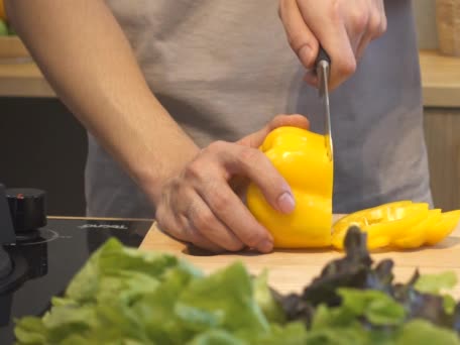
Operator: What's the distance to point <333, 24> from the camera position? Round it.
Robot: Its depth is about 106 cm.
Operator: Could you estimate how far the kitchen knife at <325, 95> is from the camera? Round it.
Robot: That's 105 cm.
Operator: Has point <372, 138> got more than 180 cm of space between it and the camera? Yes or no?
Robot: No
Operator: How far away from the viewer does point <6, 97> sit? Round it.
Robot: Around 172 cm.
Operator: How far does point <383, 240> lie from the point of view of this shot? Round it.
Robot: Approximately 108 cm.
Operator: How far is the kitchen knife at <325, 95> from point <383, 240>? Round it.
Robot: Just about 12 cm.
